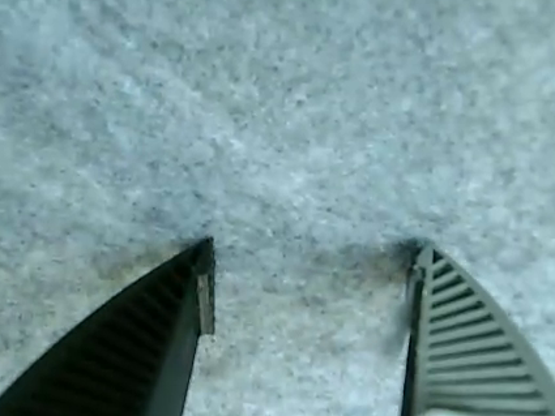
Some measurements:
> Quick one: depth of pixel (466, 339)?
101 mm
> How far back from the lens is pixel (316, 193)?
149 mm
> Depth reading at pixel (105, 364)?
96 mm
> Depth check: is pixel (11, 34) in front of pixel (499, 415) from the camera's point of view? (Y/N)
N
